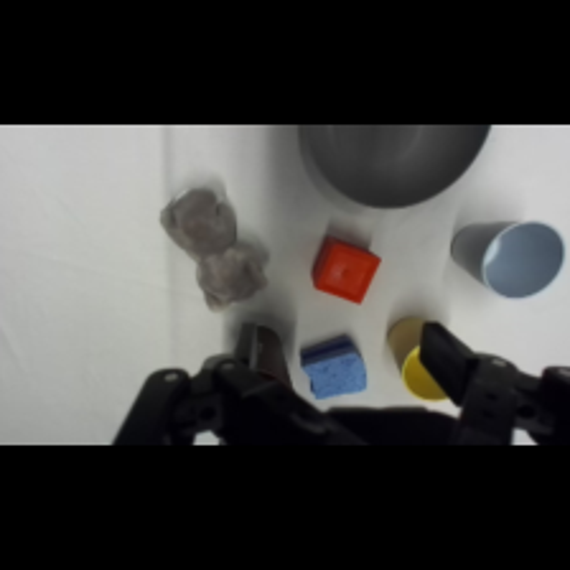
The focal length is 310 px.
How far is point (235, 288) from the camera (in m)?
0.338
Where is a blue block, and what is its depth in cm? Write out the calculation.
Pixel: (334, 370)
Edges: (312, 378), (362, 361)
Span in pixels = √((362 − 312)² + (378 − 361)²) = 53 px
Real span ≈ 6.6 cm
Distance from the camera = focal length × real span / span in pixels = 310 × 6.6 / 53 = 38.6 cm
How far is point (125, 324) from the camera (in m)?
0.408
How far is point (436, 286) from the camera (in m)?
0.393
